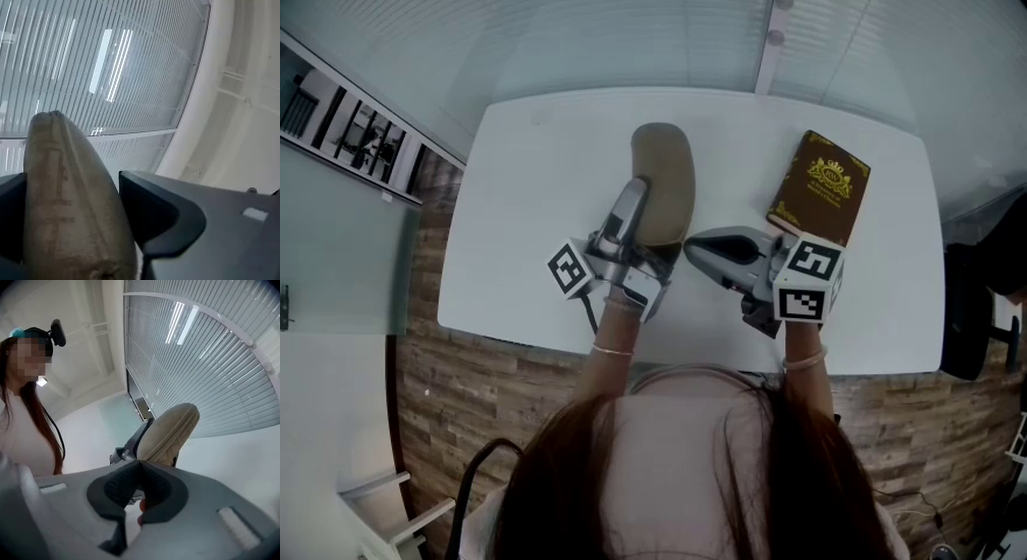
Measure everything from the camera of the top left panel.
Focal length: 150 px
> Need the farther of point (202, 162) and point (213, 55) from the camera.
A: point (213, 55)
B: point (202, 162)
B: point (202, 162)
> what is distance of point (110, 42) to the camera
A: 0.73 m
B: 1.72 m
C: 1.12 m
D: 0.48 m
D: 0.48 m
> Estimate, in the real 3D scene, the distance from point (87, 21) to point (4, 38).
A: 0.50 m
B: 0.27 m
B: 0.27 m
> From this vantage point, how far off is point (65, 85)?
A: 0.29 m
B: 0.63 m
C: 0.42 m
C: 0.42 m
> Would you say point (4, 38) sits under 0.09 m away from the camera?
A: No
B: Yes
A: No
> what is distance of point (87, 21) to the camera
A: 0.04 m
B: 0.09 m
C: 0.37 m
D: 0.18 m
C: 0.37 m
